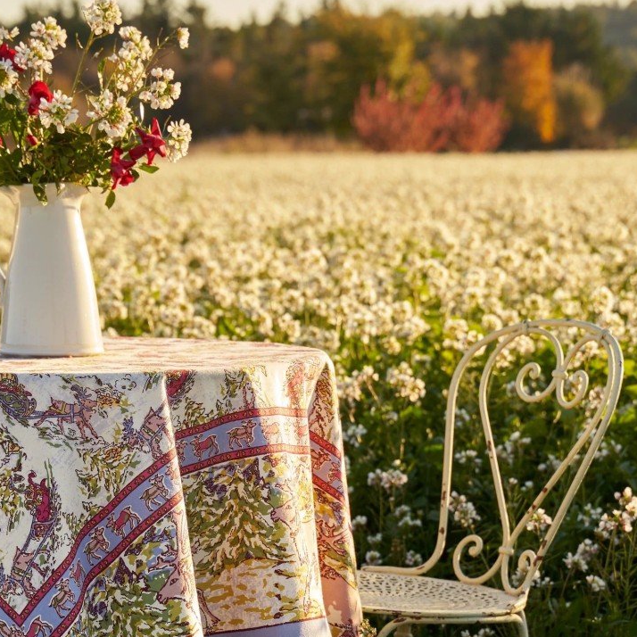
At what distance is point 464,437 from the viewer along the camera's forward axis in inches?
205

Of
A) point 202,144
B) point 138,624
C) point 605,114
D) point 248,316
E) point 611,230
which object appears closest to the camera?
point 138,624

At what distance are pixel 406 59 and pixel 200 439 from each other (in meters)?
60.8

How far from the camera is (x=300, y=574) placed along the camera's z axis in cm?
296

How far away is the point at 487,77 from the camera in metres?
67.5

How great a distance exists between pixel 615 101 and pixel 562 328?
69273 millimetres

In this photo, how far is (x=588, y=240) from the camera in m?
10.9

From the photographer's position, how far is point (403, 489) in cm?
489

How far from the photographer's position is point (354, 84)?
60697 millimetres

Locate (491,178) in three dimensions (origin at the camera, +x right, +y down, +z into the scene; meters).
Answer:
(2.83, -2.29, 21.11)

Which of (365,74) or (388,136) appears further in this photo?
(365,74)

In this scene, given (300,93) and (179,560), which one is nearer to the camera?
(179,560)

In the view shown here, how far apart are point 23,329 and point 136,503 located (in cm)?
64

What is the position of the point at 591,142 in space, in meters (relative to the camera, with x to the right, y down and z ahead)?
(13.09, -8.44, 61.72)

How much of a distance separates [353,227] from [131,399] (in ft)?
28.9

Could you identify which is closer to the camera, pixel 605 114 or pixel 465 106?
pixel 465 106

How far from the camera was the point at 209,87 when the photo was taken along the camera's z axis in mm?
58244

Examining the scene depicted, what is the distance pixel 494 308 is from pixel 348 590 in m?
3.20

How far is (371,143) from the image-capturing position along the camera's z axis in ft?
156

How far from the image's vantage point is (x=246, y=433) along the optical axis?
292 centimetres

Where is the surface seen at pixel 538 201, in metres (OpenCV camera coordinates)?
(2.46, -1.31, 14.39)

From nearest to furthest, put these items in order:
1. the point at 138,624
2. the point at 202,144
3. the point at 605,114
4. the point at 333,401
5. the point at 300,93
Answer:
the point at 138,624 < the point at 333,401 < the point at 202,144 < the point at 300,93 < the point at 605,114

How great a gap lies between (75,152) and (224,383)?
0.67 metres
